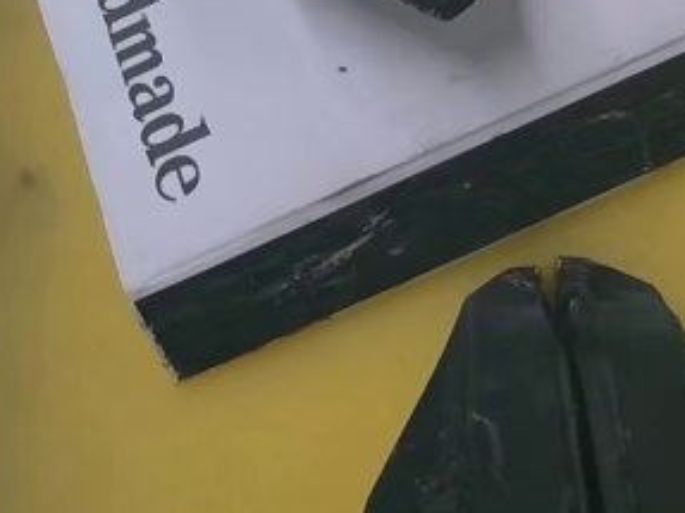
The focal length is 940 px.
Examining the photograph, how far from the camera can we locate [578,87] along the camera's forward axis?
0.330ft

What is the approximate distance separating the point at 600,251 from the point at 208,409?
0.050 m

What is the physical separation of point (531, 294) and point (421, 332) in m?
0.023

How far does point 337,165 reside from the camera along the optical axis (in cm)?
10.8

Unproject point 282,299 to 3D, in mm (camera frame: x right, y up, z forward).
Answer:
(-7, -5, 113)

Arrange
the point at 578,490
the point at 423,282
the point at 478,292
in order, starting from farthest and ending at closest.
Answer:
the point at 423,282
the point at 478,292
the point at 578,490

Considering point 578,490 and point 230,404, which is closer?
point 578,490

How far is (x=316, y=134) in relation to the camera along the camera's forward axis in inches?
4.32

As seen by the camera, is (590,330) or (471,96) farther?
(471,96)

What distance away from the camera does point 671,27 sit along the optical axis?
0.327 feet

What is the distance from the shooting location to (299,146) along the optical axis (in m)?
0.110

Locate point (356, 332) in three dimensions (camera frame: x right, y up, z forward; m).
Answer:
(0.002, -0.009, 0.112)

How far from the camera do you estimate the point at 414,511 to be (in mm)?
67

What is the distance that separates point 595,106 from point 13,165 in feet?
0.294

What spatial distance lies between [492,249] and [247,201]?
0.029m

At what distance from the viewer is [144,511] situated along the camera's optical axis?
0.380ft

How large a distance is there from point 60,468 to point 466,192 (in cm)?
6.1

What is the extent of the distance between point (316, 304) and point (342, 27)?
0.108 ft

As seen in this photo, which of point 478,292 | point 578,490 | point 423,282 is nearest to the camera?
point 578,490

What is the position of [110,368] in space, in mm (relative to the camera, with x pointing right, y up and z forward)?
(-29, -14, 125)

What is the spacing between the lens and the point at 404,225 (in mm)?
108

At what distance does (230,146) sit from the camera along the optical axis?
11.4 centimetres

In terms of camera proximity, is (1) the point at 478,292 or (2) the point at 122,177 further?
(2) the point at 122,177
